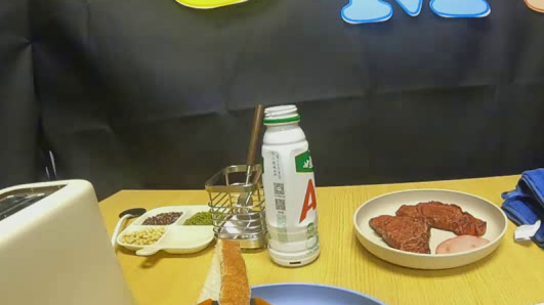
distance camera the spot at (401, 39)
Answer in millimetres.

That's 630 millimetres.

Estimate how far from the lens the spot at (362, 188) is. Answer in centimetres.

Approximately 61.8 centimetres.

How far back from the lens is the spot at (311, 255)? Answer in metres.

The camera is 0.389 metres from the spot at (311, 255).

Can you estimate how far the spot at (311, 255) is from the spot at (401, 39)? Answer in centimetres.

Roughly 52.8 centimetres in a straight line.

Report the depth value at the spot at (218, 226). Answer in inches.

That's 17.8 inches.

